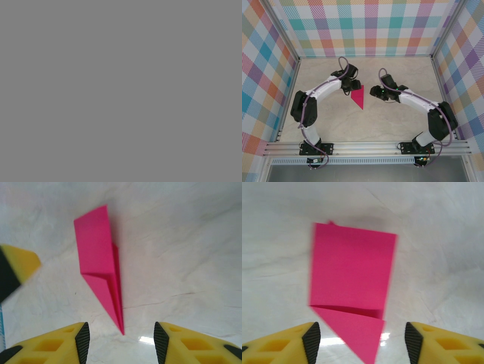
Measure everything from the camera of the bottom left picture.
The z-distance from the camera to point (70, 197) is 27.9 cm.
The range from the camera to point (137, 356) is 21.7 cm.
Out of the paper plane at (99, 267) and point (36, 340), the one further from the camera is the paper plane at (99, 267).
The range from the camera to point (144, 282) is 20.4 cm.
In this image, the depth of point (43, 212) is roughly 33.5 cm.
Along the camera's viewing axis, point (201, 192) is 15.7 cm out.
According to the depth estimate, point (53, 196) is 30.9 cm from the camera.
